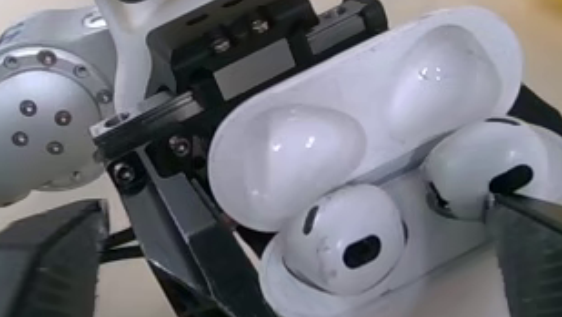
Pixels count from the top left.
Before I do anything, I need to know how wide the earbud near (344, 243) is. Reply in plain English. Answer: The breadth of the earbud near (344, 243) is about 1.8 centimeters.
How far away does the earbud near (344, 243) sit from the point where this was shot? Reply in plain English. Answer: The camera depth at the earbud near (344, 243) is 10.7 centimeters.
